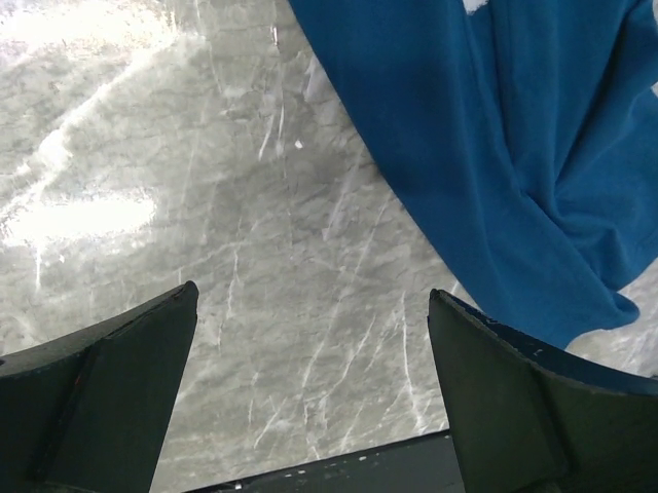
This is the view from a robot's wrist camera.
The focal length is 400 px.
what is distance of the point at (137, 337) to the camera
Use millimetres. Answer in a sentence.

From where the picture was taken, the point at (137, 337) is about 103 millimetres away.

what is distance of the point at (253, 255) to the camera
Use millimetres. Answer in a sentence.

From where the picture was taken, the point at (253, 255) is about 243 millimetres away.

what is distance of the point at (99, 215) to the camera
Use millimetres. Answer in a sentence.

From where the picture was taken, the point at (99, 215) is about 212 millimetres away.

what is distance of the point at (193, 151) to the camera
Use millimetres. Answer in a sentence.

From where the picture was taken, the point at (193, 151) is about 211 millimetres away.

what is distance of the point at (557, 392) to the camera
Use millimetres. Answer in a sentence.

From where the picture was taken, the point at (557, 392) is about 65 millimetres away.

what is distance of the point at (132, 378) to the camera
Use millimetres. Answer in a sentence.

From where the picture was taken, the point at (132, 378) is about 101 millimetres away.

